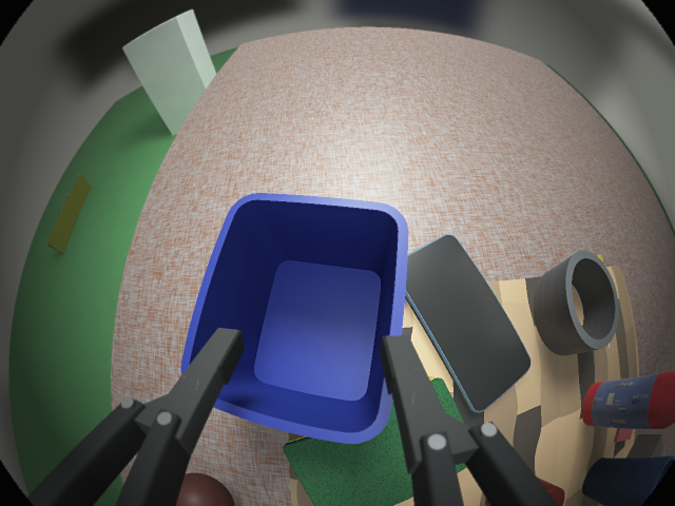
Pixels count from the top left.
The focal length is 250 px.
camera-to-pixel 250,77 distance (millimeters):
399
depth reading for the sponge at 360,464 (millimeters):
113
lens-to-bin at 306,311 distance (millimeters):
192
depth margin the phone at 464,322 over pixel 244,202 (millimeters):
41
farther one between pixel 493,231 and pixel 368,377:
pixel 493,231
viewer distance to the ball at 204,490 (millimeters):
99
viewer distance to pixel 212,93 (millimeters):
388
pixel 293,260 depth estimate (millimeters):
211
